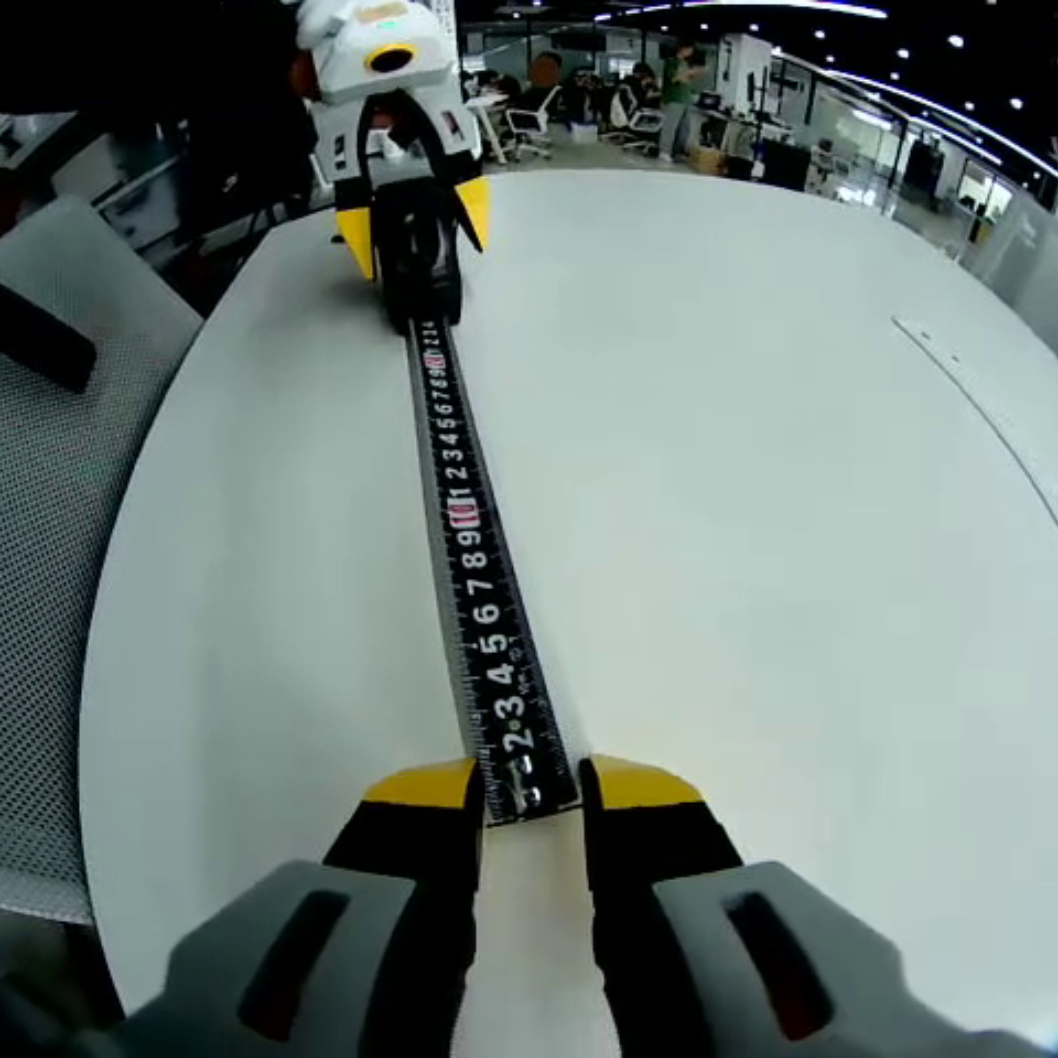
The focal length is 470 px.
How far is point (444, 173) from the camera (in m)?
0.212
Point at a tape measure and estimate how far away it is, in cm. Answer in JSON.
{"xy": [499, 688], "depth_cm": 13.3}
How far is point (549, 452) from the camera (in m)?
0.192
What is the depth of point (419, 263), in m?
0.215
